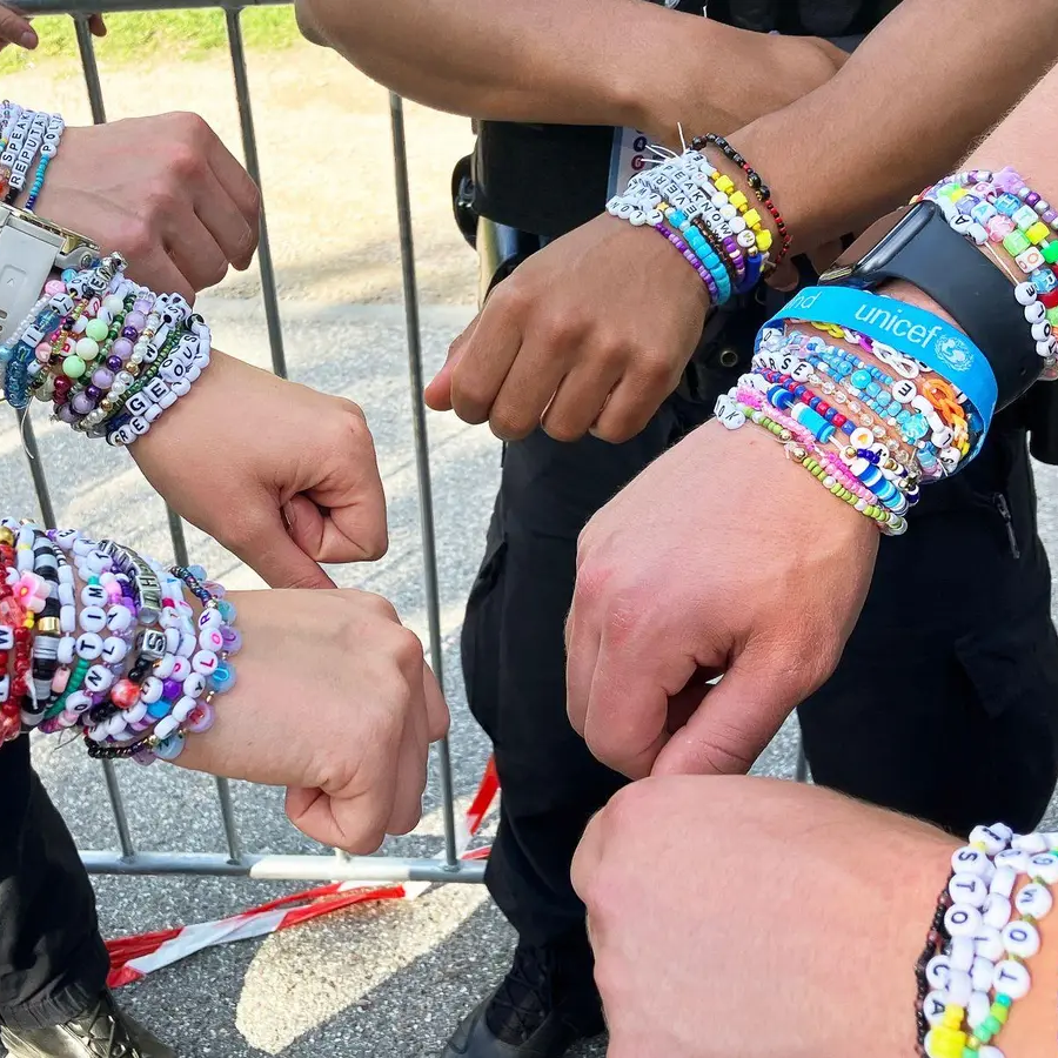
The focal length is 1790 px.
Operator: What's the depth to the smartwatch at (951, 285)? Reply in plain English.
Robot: About 47.0 centimetres.
